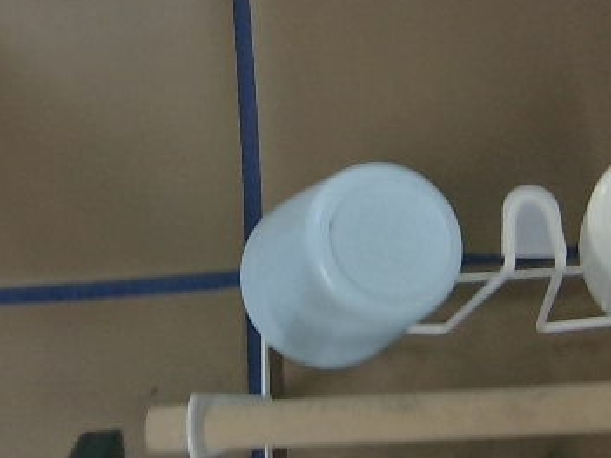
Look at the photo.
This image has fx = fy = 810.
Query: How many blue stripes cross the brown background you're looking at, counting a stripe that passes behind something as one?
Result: There are two blue stripes.
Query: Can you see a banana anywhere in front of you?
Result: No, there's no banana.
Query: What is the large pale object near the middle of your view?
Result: An upside-down cup
Query: From the camera, how far is the wooden dowel @ (516, 413)? Round it.
Result: Approximately 24 centimetres.
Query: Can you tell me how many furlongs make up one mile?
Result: There are eight furlongs in a mile.
